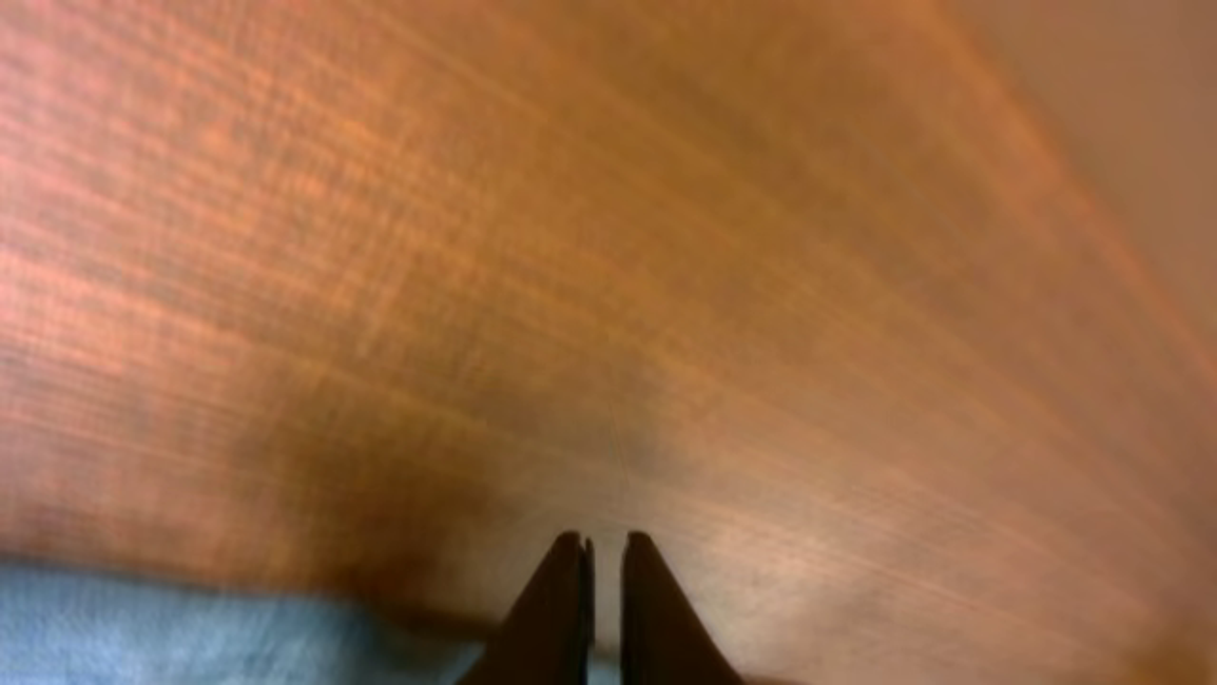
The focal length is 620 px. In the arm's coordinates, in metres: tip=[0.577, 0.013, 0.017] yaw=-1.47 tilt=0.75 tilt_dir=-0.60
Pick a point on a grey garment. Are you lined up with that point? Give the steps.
Grey garment: pixel (96, 628)
Where the gripper would land if it went straight down: (549, 539)
Gap right in the image ≈ -0.064 m
Gap up in the image ≈ -0.005 m
Image right, in the arm's axes = (cos(yaw), sin(yaw)) = (cos(-1.47), sin(-1.47)) = (0.101, -0.995)
Image up, in the arm's axes = (-sin(yaw), cos(yaw)) = (0.995, 0.101)
Move = gap right × image right + gap up × image up = -0.064 × (0.101, -0.995) + (-0.005) × (0.995, 0.101) = (-0.011, 0.063) m
Target = tip + move = (0.577, 0.013) + (-0.011, 0.063) = (0.566, 0.076) m
Length of the move = √((-0.011)² + 0.063²) = 0.064 m
Lined up (within 0.02 m)? 0.064 ≥ 0.02, so no
